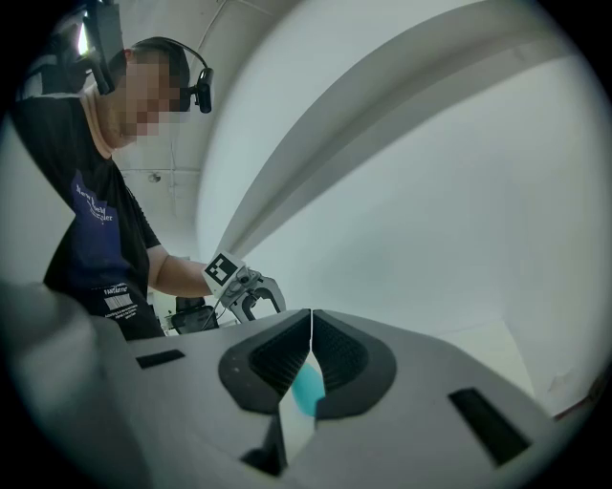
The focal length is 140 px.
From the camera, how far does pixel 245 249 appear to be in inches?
40.75

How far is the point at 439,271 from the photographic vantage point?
0.278 metres

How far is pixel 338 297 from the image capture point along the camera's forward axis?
494 millimetres

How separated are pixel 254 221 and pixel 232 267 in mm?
640

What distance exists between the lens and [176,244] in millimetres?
2545

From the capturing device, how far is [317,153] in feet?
1.626

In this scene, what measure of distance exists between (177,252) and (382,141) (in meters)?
3.823

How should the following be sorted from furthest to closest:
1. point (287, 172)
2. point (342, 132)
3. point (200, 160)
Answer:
point (200, 160) > point (287, 172) > point (342, 132)

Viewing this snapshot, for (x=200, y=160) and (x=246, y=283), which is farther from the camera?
(x=200, y=160)

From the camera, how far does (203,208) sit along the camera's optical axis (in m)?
1.563

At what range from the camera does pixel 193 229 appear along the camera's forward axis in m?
2.910

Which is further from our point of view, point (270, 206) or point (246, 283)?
point (270, 206)

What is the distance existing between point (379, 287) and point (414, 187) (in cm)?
28.7

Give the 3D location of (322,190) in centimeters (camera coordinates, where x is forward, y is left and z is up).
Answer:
(49.7, -4.5, 17.9)

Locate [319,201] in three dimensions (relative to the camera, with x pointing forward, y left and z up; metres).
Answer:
(0.510, -0.035, 0.141)

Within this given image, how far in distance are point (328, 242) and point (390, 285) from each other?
0.796 feet

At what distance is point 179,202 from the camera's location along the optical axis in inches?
91.63
